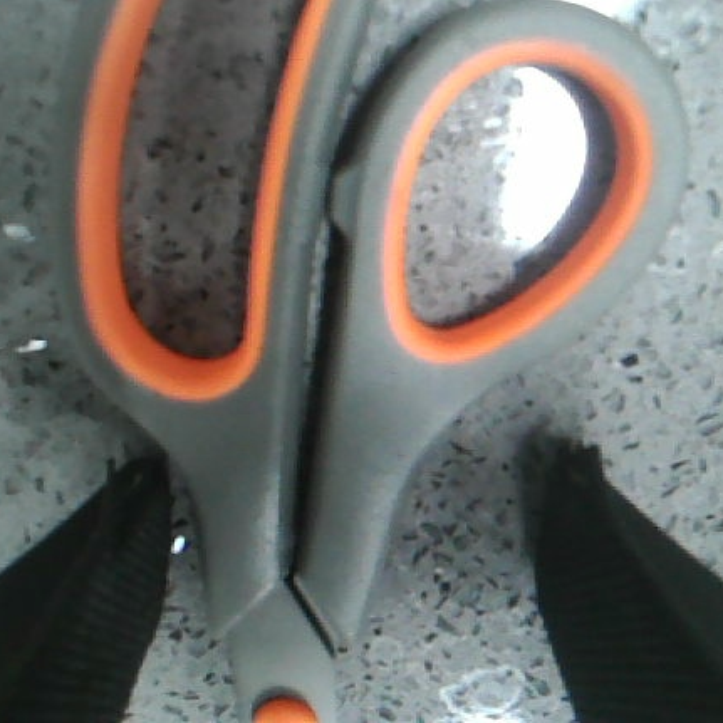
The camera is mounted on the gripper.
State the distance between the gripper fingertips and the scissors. 1.0 cm
